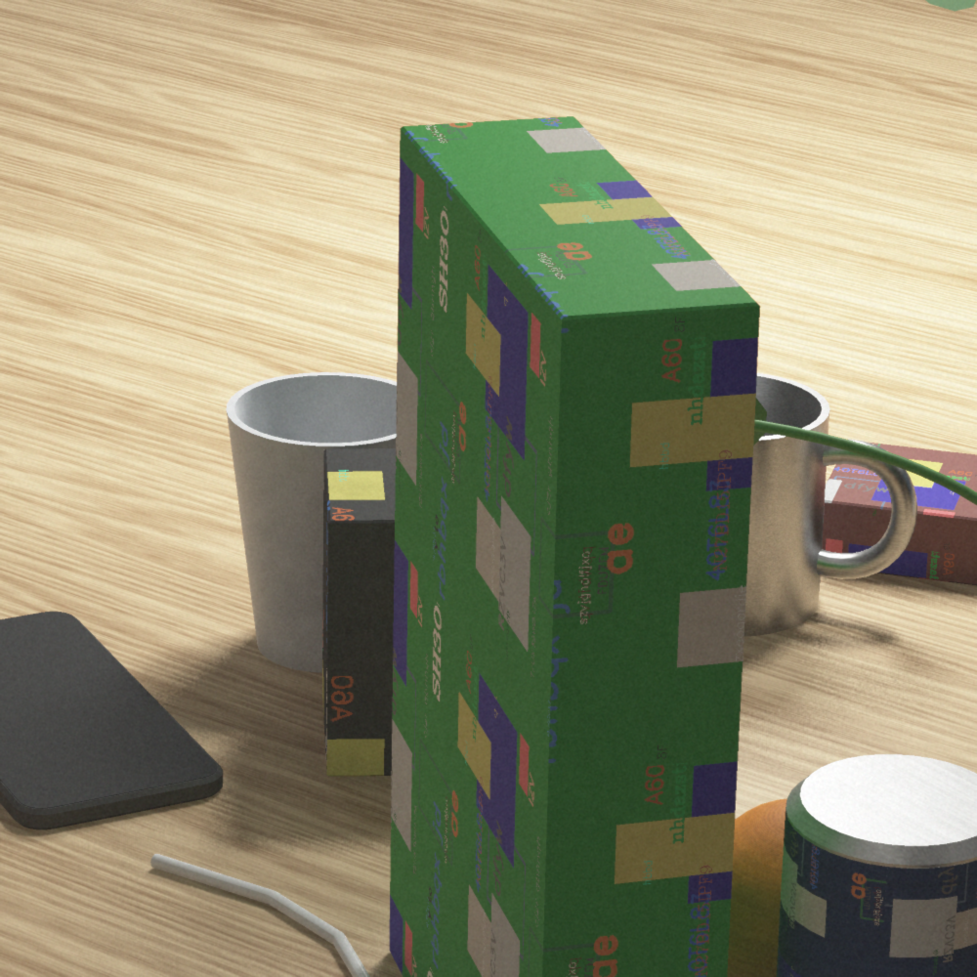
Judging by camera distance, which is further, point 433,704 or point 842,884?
point 433,704

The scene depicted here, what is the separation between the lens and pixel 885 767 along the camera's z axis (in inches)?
45.55

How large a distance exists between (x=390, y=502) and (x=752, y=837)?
22.5cm

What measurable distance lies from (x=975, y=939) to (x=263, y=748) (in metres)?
0.383

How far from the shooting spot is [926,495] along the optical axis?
159.9 cm

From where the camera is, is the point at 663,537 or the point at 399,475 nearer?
the point at 663,537

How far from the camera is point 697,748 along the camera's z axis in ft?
3.605

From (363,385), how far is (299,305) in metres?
0.366

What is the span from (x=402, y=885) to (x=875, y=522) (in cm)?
38.2

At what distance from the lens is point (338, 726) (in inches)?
55.52

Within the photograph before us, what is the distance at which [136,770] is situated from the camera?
1.401 meters

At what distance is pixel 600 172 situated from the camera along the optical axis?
1155 millimetres

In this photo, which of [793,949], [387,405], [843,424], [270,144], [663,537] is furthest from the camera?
[270,144]

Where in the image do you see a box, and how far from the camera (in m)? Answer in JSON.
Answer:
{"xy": [563, 565], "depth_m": 1.067}

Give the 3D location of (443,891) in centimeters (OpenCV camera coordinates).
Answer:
(-1.4, 12.3, 122.0)

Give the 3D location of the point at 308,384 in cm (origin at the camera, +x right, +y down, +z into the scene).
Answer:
(-6.9, -4.0, 152.0)

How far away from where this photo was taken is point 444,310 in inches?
45.68

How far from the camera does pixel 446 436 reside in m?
1.170
